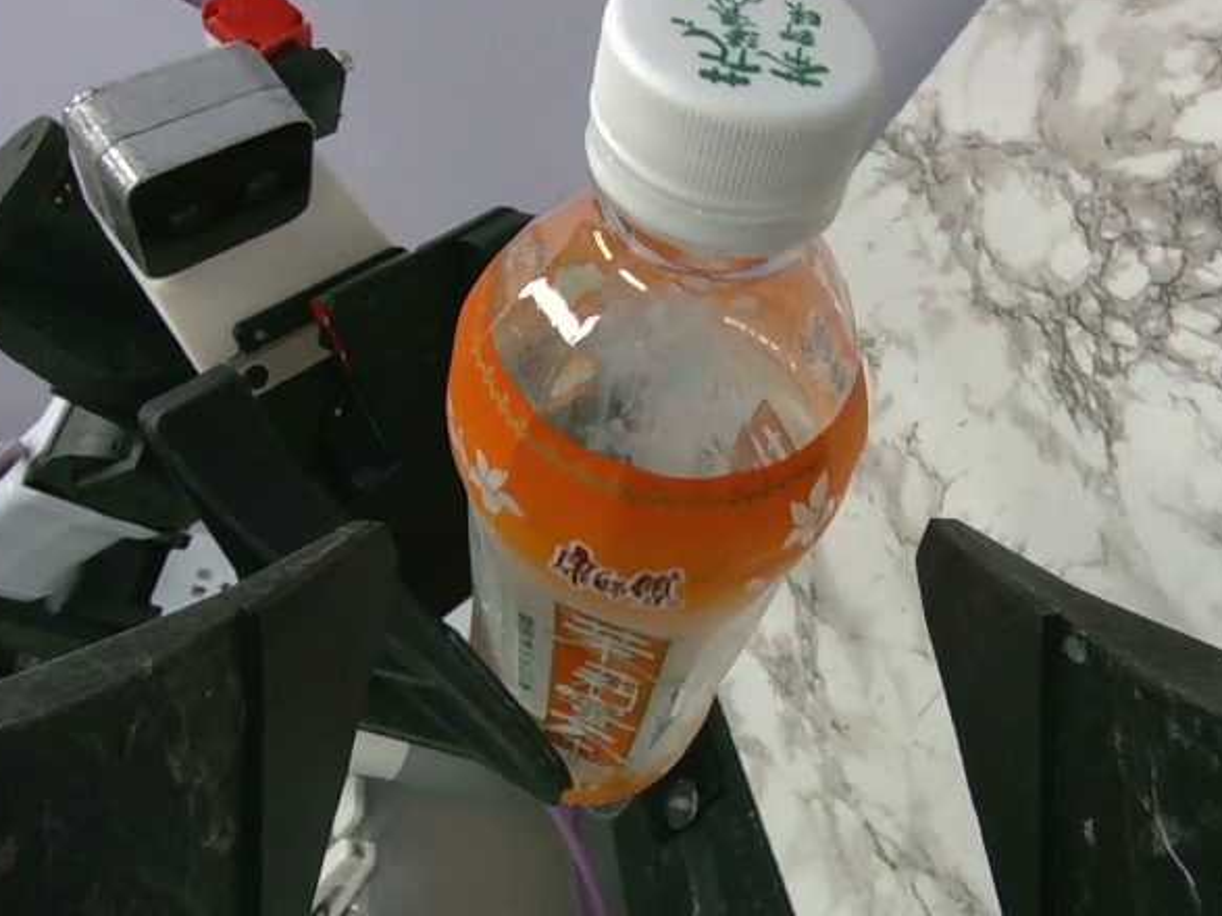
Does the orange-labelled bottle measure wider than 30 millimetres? yes
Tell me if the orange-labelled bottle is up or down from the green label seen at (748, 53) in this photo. down
